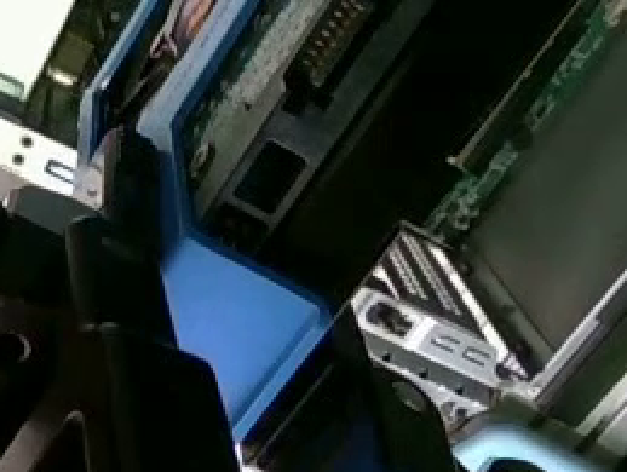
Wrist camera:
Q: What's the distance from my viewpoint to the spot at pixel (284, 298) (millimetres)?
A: 143
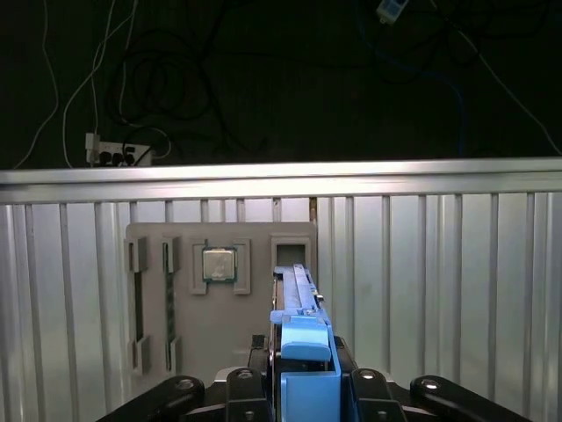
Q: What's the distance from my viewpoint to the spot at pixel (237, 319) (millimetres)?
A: 378
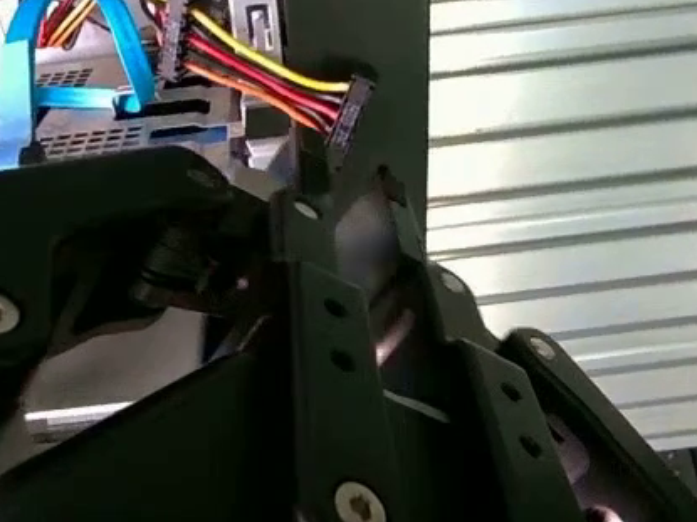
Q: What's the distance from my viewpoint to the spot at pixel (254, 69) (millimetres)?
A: 159
